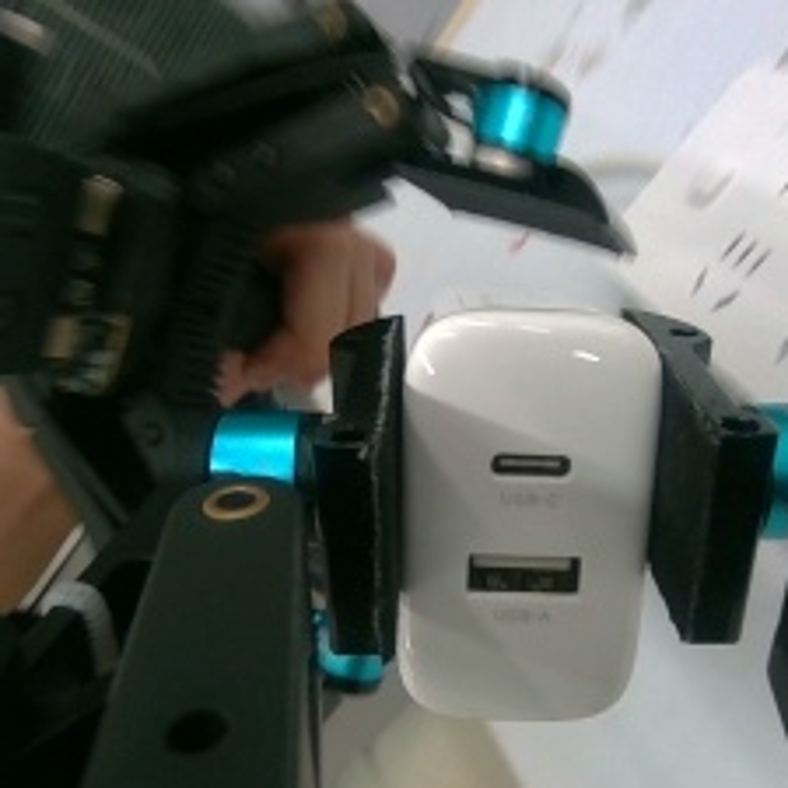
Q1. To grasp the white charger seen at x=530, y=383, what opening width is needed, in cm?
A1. ~3.0 centimeters

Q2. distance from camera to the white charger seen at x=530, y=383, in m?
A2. ~0.092 meters

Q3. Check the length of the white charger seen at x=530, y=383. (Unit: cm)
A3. ~5.4 centimeters

